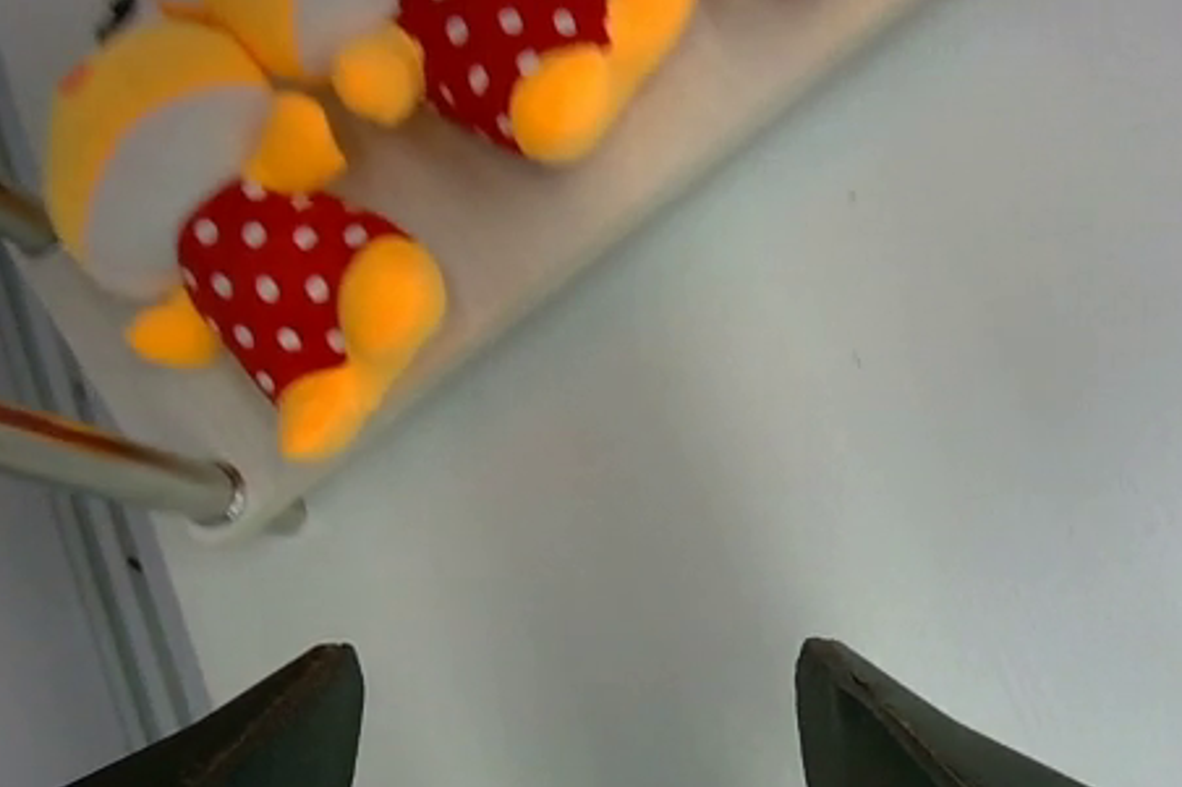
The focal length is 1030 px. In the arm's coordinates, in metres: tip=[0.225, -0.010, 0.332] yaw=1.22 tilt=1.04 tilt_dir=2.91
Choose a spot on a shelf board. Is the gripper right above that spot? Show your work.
Shelf board: at (516, 228)
Going straight down, the gripper lands at: (730, 687)
Offset right in the image ≈ -0.078 m
Offset up in the image ≈ 0.191 m
Image right, in the arm's axes = (cos(yaw), sin(yaw)) = (cos(1.22), sin(1.22)) = (0.344, 0.939)
Image up, in the arm's axes = (-sin(yaw), cos(yaw)) = (-0.939, 0.344)
Move = offset right * image right + offset up * image up = -0.078 * (0.344, 0.939) + 0.191 * (-0.939, 0.344) = (-0.206, -0.008) m
Goal = tip + move = (0.225, -0.010) + (-0.206, -0.008) = (0.019, -0.018) m
Distance to move = sqrt((-0.206)^2 + (-0.008)^2) = 0.206 m
Lined up (within 0.02 m)? 0.206 >= 0.02, so no
